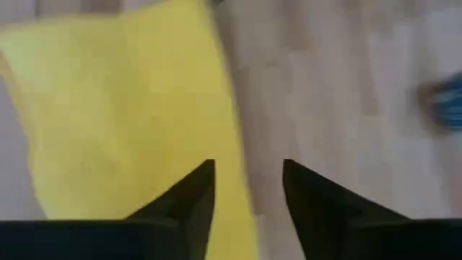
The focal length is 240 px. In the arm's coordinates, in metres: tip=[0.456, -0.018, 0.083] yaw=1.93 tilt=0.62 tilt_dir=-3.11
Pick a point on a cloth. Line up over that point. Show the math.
Cloth: at (115, 108)
Spot straight below the gripper: (219, 176)
Gap right in the picture: about -0.081 m
Gap up in the picture: about 0.048 m
Picture right, in the arm's axes = (cos(yaw), sin(yaw)) = (cos(1.93), sin(1.93)) = (-0.352, 0.936)
Picture up, in the arm's axes = (-sin(yaw), cos(yaw)) = (-0.936, -0.352)
Move = gap right * picture right + gap up * picture up = -0.081 * (-0.352, 0.936) + 0.048 * (-0.936, -0.352) = (-0.016, -0.093) m
Goal = tip + move = (0.456, -0.018) + (-0.016, -0.093) = (0.440, -0.111) m
Length of the move = sqrt((-0.016)^2 + (-0.093)^2) = 0.094 m
Lined up before moving (within 0.02 m)? 0.094 >= 0.02, so no
